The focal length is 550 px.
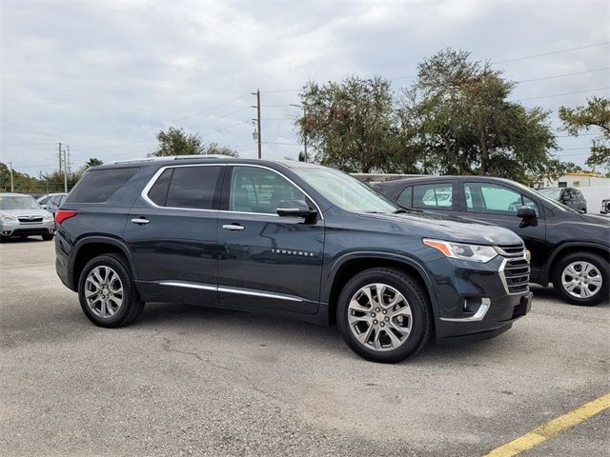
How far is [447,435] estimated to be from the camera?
3.29 m

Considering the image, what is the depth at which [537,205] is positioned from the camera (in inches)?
283

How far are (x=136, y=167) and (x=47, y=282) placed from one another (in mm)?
3986

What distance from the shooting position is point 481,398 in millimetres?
3857

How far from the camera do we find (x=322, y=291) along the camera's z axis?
4.71 metres

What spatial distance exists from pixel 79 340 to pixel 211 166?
2126mm

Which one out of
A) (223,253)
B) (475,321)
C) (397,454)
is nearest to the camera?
(397,454)

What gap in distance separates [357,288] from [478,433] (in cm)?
160

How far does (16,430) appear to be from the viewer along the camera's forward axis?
11.1ft

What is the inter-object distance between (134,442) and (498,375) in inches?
108

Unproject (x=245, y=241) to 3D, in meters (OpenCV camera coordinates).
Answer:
(-0.55, 0.12, 5.05)

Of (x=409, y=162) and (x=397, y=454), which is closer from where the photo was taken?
(x=397, y=454)

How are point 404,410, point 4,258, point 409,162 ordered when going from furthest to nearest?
point 409,162 → point 4,258 → point 404,410

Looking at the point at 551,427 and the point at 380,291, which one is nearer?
the point at 551,427

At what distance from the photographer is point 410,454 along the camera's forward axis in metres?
3.07

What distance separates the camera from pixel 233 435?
3.29 meters

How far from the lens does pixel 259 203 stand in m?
5.17

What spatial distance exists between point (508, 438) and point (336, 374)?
1.44m

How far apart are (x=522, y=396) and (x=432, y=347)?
3.85ft

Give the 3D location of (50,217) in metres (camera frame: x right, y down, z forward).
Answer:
(-7.95, -0.34, 17.17)

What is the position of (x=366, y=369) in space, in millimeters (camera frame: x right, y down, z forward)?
(494, 1137, 4426)

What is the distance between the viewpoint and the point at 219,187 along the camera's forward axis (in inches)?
213

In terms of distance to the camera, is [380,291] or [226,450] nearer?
[226,450]
